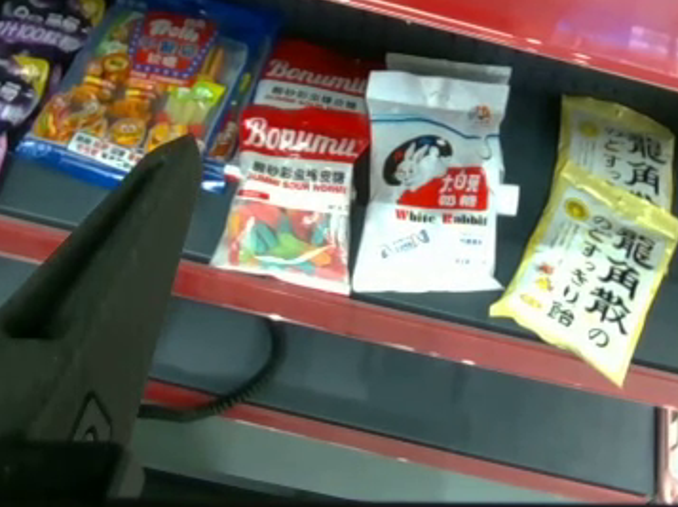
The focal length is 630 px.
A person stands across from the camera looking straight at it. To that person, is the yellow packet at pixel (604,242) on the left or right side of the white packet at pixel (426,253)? left
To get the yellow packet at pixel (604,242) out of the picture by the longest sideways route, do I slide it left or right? left
